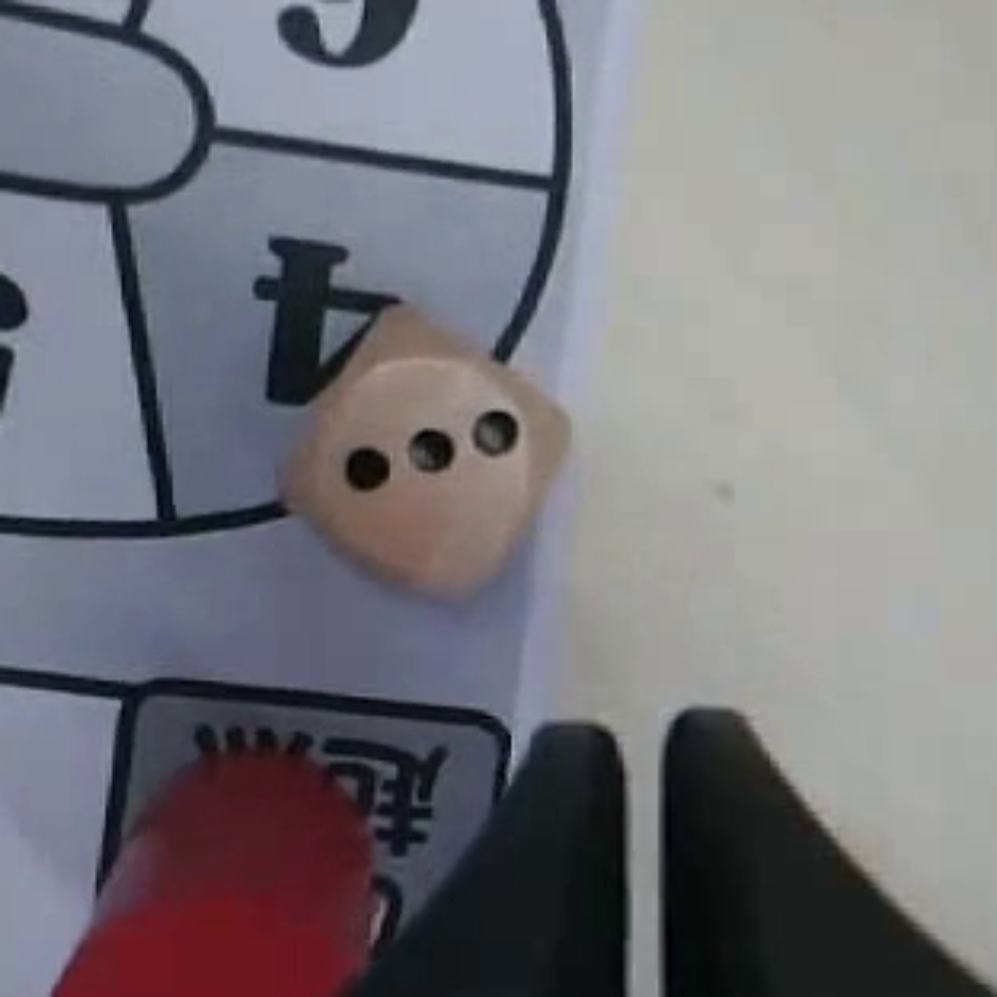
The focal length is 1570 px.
Q1. Swinging the camera right or left: which one points it more away from the board @ x=23, y=113?
A1. right

Q2. If you stood where the camera is, facing the same way, which way, right or left, would you turn your head to look straight at the board @ x=23, y=113?
A2. left

